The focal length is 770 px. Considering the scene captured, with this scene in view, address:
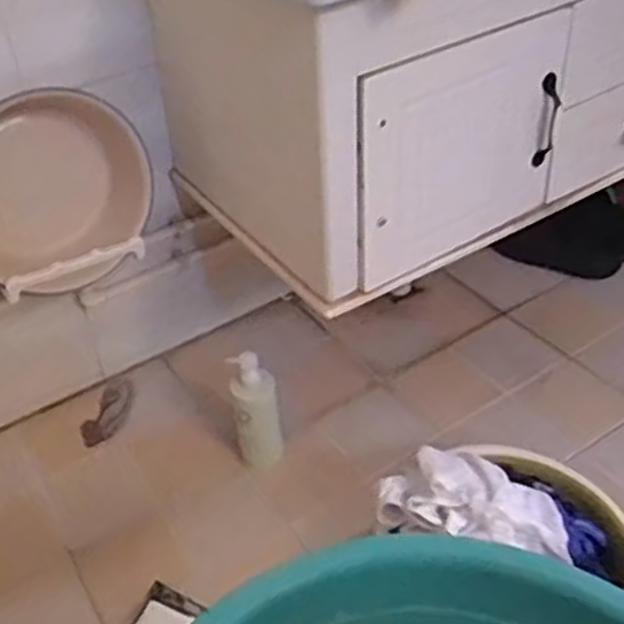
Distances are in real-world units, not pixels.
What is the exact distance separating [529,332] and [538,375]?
10.6cm

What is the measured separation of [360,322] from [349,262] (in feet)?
1.782

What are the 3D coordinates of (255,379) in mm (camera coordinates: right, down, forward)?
(-92, 102, 1223)

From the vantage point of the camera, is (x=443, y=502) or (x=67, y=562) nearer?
(x=443, y=502)

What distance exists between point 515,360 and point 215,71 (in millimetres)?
818

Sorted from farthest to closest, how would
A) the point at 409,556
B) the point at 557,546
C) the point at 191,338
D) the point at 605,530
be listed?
the point at 191,338, the point at 605,530, the point at 557,546, the point at 409,556

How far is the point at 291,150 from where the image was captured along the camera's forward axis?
0.911 metres

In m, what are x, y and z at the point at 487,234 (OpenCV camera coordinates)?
(0.244, -0.114, 1.111)

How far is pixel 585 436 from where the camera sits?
134.9 cm

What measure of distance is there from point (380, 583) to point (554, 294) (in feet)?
3.757

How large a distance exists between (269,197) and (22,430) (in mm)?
685

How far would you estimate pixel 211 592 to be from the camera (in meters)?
1.139

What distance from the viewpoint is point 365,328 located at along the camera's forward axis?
1.518 meters

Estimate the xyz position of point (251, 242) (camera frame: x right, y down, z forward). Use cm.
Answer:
(-9.1, -10.5, 112.5)

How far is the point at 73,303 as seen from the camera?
133.2 centimetres

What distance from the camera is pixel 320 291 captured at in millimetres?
1016

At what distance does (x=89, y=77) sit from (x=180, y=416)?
624mm

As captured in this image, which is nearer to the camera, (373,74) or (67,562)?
(373,74)

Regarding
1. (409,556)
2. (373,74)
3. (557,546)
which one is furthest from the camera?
(557,546)

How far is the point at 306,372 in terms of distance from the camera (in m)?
1.499

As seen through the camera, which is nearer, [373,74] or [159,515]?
[373,74]

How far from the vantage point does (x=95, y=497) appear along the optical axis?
1263mm

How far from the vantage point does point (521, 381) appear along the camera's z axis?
1431mm
